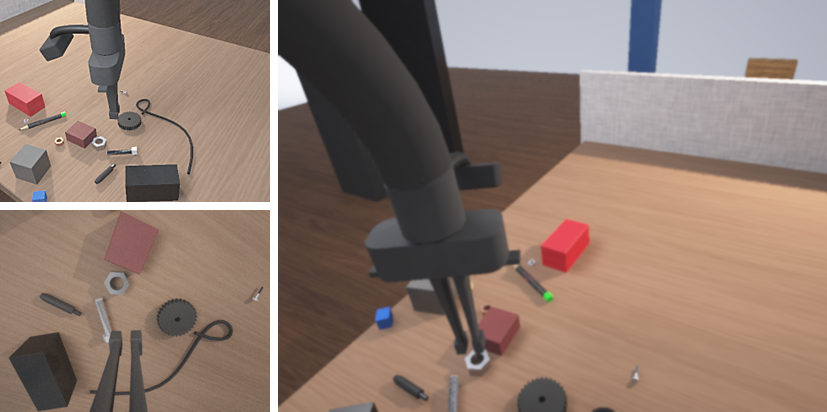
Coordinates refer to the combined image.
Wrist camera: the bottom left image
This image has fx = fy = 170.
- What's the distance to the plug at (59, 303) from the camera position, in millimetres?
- 209 millimetres from the camera.
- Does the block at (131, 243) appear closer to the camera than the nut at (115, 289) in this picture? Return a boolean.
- true
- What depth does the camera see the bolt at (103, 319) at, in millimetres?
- I'd estimate 218 millimetres.
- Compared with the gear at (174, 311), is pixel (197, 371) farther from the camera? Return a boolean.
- true
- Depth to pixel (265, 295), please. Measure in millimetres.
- The camera is 226 millimetres from pixel (265, 295).
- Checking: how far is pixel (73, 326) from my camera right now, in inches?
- Roughly 9.2 inches.
